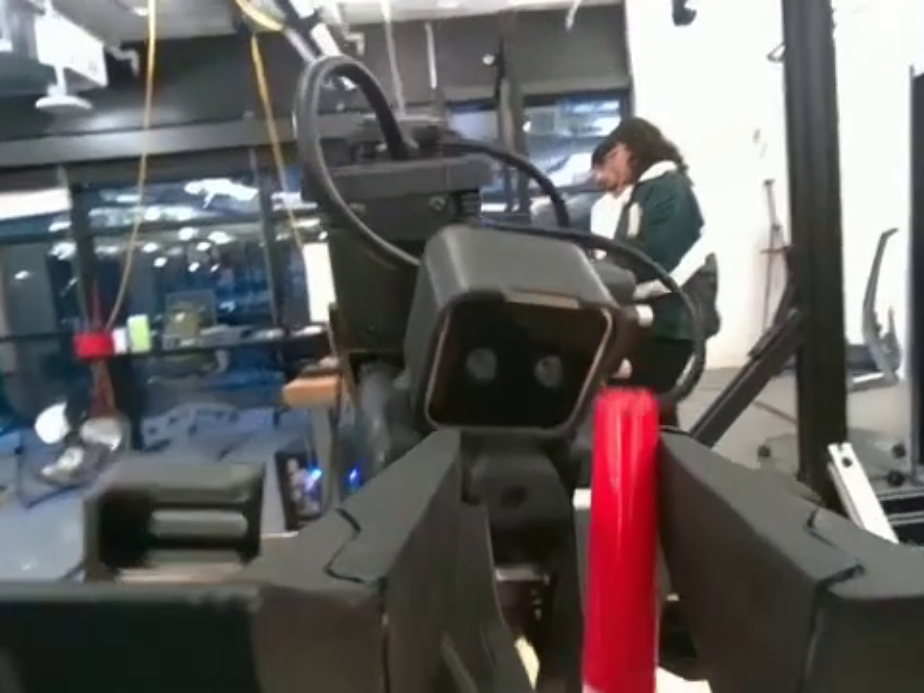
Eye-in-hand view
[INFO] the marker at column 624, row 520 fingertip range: 0.02 meters
